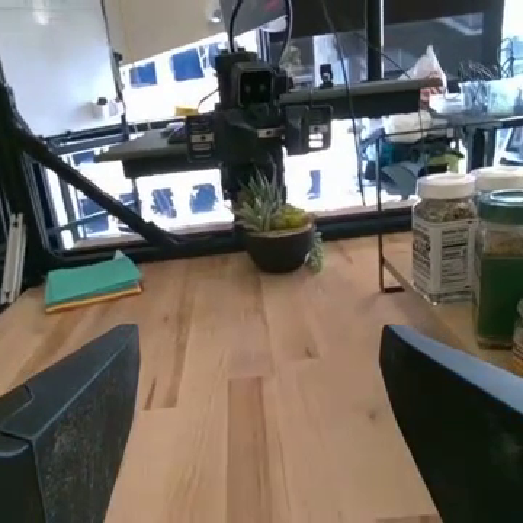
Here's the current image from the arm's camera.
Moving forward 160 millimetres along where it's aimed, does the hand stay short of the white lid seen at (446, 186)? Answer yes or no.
yes
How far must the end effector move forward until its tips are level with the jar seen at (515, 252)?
192 millimetres
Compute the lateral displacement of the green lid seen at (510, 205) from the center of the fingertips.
right: 178 millimetres
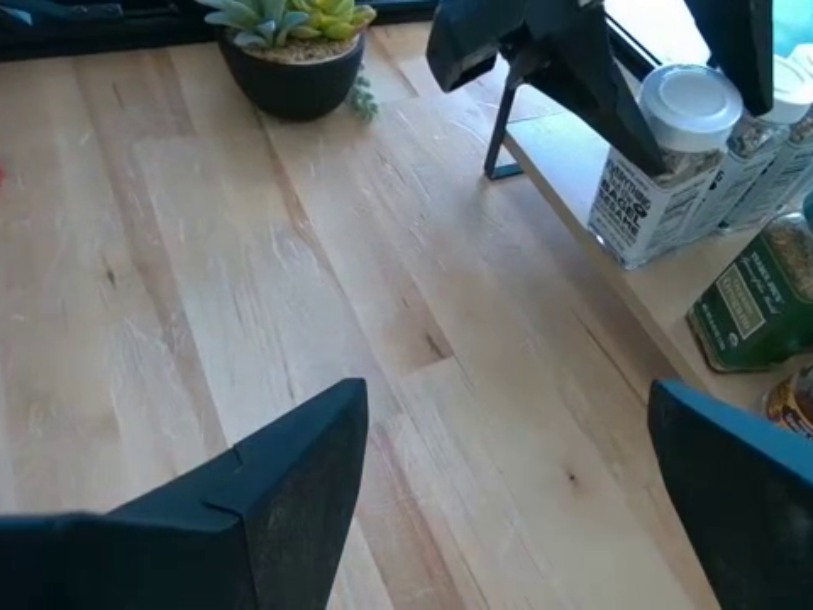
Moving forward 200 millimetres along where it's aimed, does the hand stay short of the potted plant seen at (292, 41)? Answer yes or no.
yes
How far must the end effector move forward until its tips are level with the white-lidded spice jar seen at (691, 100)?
161 millimetres
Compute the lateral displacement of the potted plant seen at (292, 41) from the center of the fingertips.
left: 122 millimetres
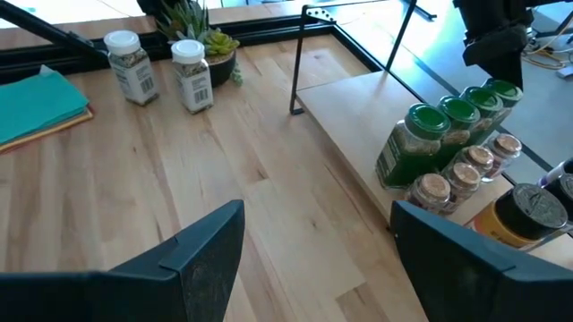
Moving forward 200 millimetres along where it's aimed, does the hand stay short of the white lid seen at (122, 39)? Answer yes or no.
yes
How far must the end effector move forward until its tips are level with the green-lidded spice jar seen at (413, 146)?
205 millimetres
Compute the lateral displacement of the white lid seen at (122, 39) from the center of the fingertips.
left: 251 millimetres
